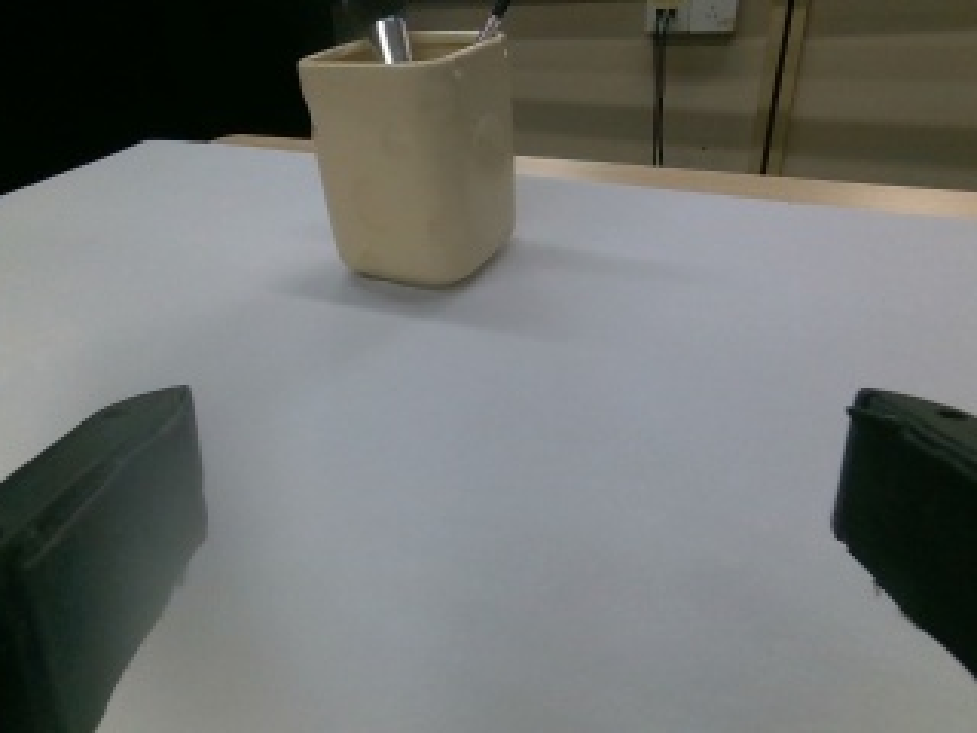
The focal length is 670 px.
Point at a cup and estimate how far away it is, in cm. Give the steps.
Location: (410, 117)
Edge pixels: (403, 65), (438, 285)
Size in the image = √((438 - 403)² + (285 - 65)²) = 223 px
Actual size ≈ 10.3 cm
Distance from the camera = focal length × actual size / size in the image = 670 × 10.3 / 223 = 30.9 cm
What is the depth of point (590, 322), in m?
0.301
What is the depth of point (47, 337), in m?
0.342
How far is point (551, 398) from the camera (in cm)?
25.8
